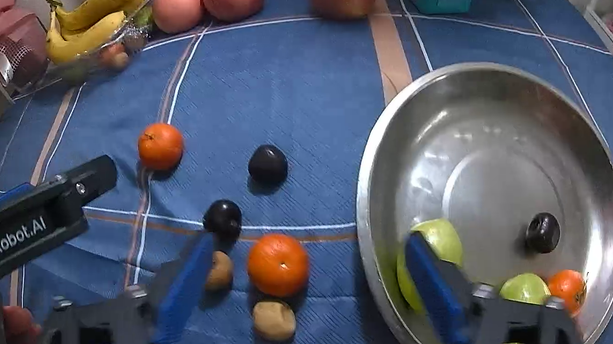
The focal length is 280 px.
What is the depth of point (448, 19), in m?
0.264
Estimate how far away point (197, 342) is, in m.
0.150
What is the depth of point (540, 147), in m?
0.180
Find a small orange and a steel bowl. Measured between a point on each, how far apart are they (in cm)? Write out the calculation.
Small orange: pixel (278, 264), depth ≈ 14.7 cm
Steel bowl: pixel (482, 147), depth ≈ 19.1 cm
Difference across the image ≈ 16.8 cm
Depth difference = 19.1 - 14.7 = 4.4 cm
Straight-line distance = √(difference across the image² + depth difference²) = √(16.8² + 4.4²) = 17.4 cm
